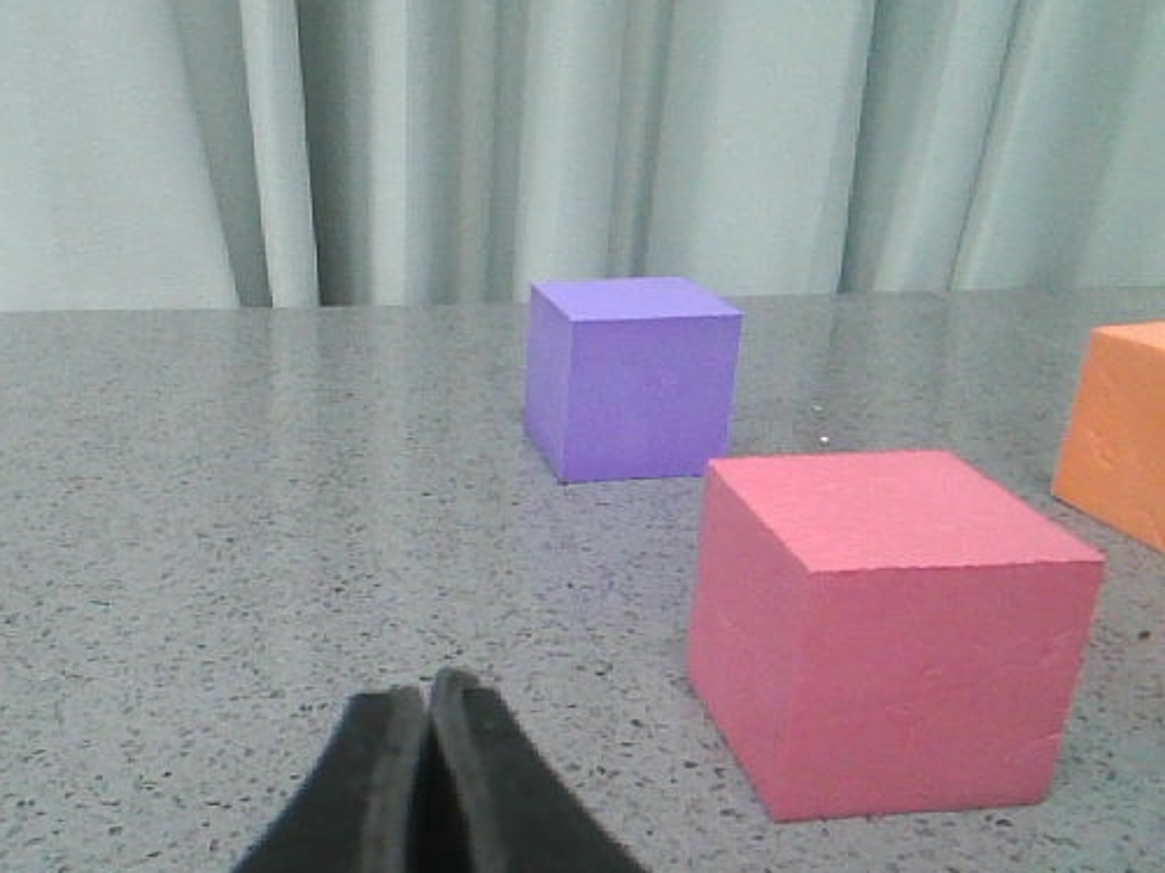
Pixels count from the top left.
With the gripper camera view in mind, would the purple cube at column 630, row 387 be wider than 4 centimetres?
a) Yes
b) No
Answer:
a)
Compared with the purple cube at column 630, row 387, is the pink-red cube at column 888, row 627 down or up in the picture?
a) down
b) up
Answer:
a)
To place the pink-red cube at column 888, row 627 at the pebbled orange cube at column 1110, row 464, which direction across the image would it travel, left or right?
a) right
b) left
Answer:
a)
